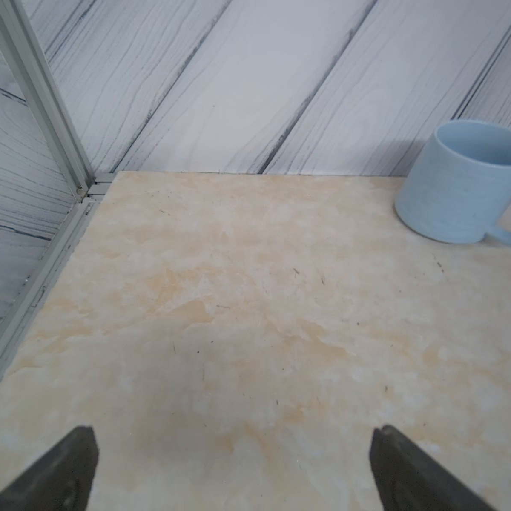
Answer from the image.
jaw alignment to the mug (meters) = right 0.233, up 0.031
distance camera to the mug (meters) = 0.269
